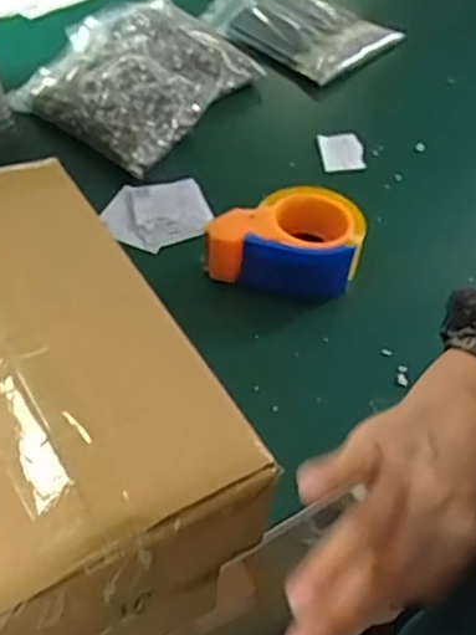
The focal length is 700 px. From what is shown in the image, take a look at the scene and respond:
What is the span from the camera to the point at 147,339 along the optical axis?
1.200 feet

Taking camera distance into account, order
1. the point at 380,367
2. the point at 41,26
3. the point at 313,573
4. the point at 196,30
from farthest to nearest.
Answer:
the point at 41,26
the point at 196,30
the point at 380,367
the point at 313,573

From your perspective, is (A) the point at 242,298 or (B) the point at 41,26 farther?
(B) the point at 41,26

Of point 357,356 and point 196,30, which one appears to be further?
point 196,30

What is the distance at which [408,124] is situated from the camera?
92.5 centimetres

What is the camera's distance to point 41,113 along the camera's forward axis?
0.847 meters

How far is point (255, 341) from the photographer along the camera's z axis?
64.4cm

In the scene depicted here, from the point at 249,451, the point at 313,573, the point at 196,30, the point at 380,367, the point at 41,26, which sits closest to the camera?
the point at 313,573

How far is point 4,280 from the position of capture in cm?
38.5

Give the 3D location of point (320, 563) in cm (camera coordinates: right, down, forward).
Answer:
(3.2, 9.5, 26.5)

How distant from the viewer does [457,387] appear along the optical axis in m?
0.339

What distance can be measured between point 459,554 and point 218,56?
73.8cm

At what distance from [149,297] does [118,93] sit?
50.0cm

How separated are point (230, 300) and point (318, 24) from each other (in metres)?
0.484

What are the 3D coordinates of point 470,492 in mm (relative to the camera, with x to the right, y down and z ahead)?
(99, 75, 302)

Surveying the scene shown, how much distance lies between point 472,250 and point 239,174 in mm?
299

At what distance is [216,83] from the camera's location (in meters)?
0.880

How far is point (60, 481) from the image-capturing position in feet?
0.997

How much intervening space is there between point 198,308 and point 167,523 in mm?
368

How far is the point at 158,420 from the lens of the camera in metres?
0.331

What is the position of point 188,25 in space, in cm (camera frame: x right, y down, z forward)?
(-6.5, -36.8, 92.1)

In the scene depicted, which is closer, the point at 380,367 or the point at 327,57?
the point at 380,367

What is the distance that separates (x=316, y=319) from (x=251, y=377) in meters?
0.095
